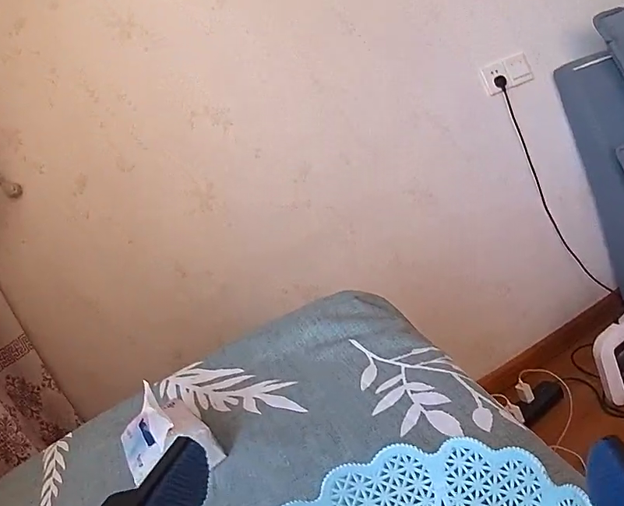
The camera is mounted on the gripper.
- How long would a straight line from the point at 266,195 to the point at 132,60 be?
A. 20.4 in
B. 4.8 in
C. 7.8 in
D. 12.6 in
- A.
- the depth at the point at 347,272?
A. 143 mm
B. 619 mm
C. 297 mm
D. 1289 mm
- D.
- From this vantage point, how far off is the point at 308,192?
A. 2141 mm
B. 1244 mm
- B.
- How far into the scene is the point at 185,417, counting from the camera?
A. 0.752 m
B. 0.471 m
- B.
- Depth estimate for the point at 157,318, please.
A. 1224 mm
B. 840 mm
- A.
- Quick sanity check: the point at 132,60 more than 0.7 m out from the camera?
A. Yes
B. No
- A.
